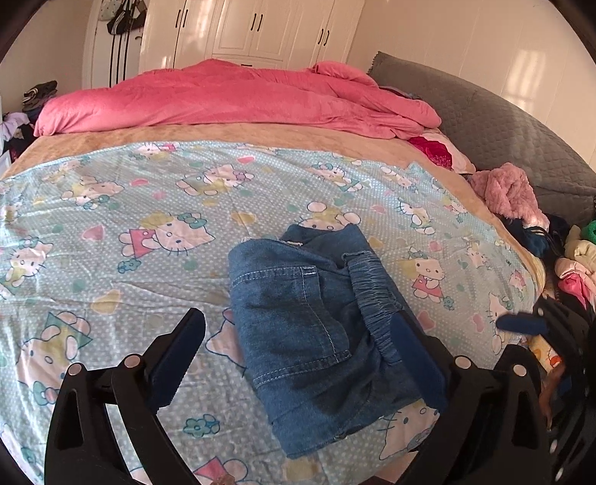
[request] How far from the camera would you say the pants @ (311,332) is?
Options: 1.6cm | 7.5cm | 3.5cm | 16.3cm
[reply] 16.3cm
[request] Give the depth of the tan blanket @ (231,133) relative to the camera.
Options: 54.4cm | 486.9cm | 113.0cm | 234.5cm
[reply] 54.4cm
[request] Tell me the distance from the viewpoint to the pink duvet @ (231,98).
Options: 59.5cm | 94.5cm
[reply] 59.5cm
[request] Say the depth of the surface at (119,147).
Options: 21.1cm | 66.3cm | 11.9cm | 37.4cm
[reply] 37.4cm
[request] What's the distance to the surface at (318,144) from the camera position?
Options: 228.1cm | 61.8cm | 32.2cm | 118.7cm
[reply] 61.8cm
[request] Who's farther from the camera here, the elastic waistband @ (372,286) or the surface at (375,347)?
Options: the elastic waistband @ (372,286) | the surface at (375,347)
[reply] the elastic waistband @ (372,286)
[request] What distance is the surface at (243,204) from the camera at?
Options: 16.6cm | 34.0cm | 69.5cm
[reply] 34.0cm
[request] Looking at this photo, what's the depth of the surface at (210,350)?
Options: 17.7cm | 25.7cm | 37.3cm
[reply] 17.7cm
